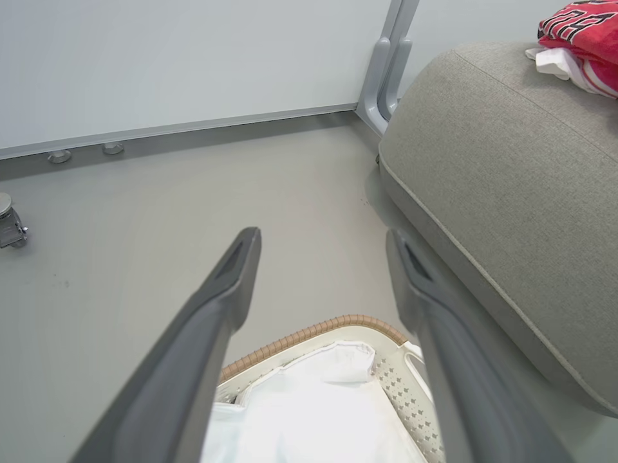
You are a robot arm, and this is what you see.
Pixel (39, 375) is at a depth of 392 mm.
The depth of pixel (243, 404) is 321 mm.
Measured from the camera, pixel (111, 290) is 471 mm away.
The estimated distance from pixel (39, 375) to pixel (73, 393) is 51 mm.
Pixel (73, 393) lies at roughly 388 mm from the camera.
